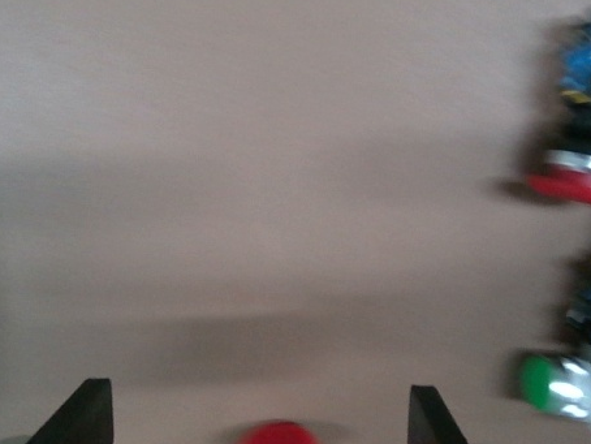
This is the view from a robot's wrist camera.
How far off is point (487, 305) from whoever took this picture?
About 241 millimetres.
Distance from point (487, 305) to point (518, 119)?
About 88 millimetres.
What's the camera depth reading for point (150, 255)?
About 232 millimetres.
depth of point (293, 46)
About 216 millimetres.
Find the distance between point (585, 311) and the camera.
About 234 millimetres.
